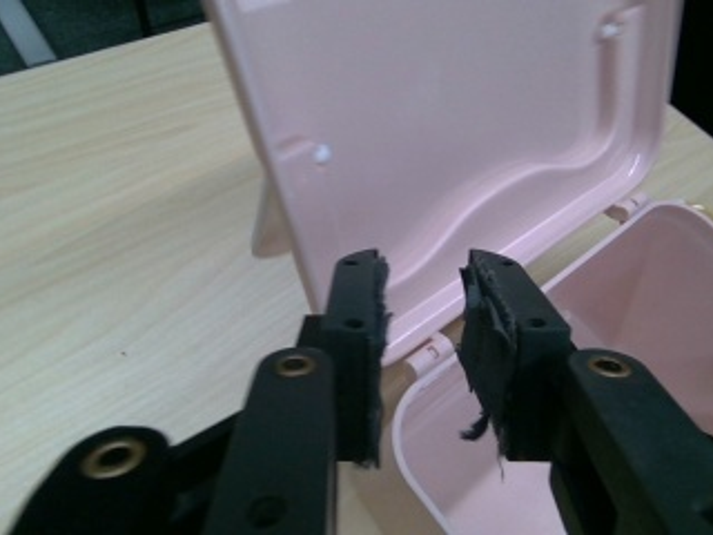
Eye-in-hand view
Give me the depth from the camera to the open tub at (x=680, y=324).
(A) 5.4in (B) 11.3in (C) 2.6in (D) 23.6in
B
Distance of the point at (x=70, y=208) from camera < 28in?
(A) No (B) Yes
B
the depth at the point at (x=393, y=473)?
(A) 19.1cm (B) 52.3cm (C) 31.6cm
A
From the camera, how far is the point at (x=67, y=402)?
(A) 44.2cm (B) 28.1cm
B
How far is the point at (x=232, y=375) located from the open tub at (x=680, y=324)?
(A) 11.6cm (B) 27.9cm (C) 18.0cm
B
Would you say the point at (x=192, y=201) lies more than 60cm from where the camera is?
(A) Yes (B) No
B
